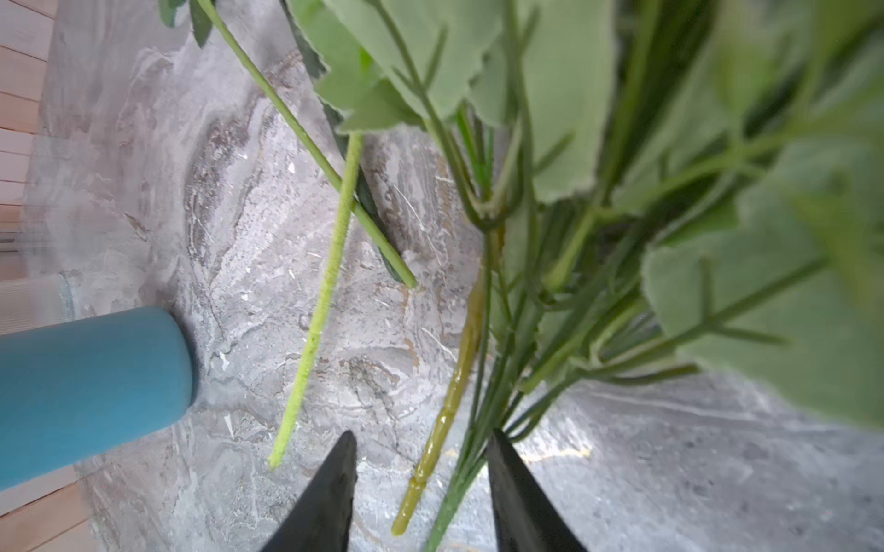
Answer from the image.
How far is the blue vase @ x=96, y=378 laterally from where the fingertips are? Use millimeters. 214 millimeters to the left
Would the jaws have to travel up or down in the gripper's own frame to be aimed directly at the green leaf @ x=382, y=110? up
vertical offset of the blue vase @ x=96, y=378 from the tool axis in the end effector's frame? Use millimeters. 66 millimeters down
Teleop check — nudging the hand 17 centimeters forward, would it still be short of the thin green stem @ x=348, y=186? nope
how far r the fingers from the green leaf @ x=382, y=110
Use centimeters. about 9.3 centimeters
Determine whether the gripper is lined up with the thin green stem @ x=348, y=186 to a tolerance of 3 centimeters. nope
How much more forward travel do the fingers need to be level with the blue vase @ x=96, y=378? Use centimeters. about 9.4 centimeters
